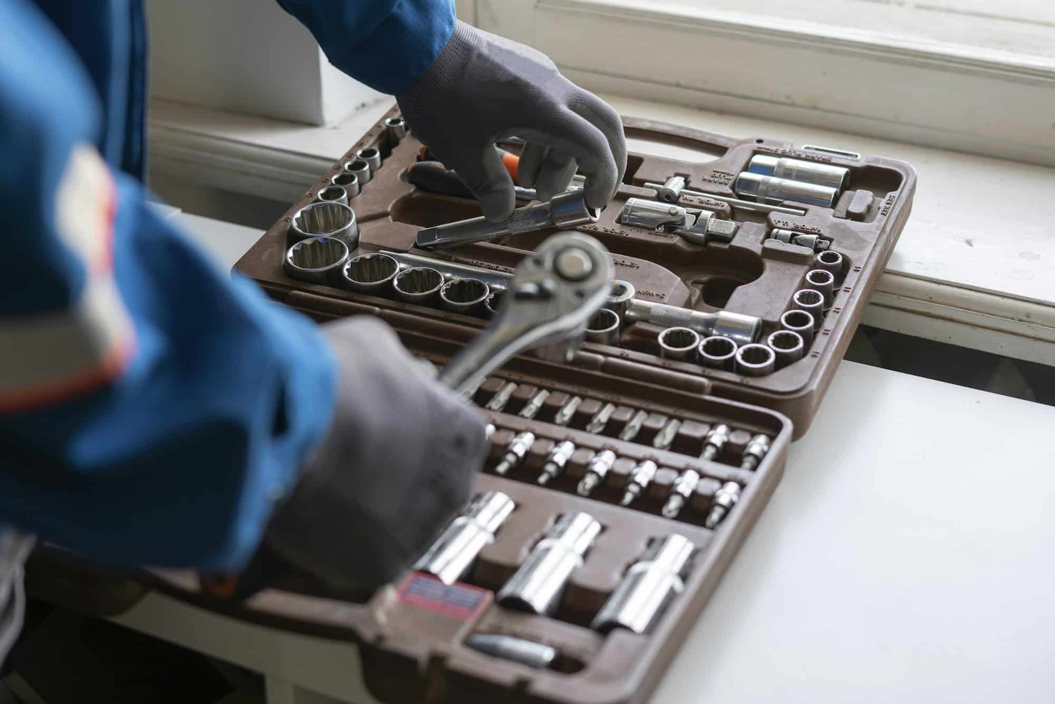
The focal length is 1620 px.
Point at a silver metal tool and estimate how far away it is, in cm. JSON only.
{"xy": [514, 224], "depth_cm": 95.8}
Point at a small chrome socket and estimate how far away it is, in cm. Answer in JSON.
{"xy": [324, 224], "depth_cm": 98.3}
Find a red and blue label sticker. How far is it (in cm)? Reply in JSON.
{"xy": [443, 596], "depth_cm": 73.9}
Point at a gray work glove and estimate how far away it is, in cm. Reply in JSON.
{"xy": [379, 465], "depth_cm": 66.8}
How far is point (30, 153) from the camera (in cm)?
52.3
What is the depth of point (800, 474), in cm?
86.4
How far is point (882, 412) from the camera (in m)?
0.910
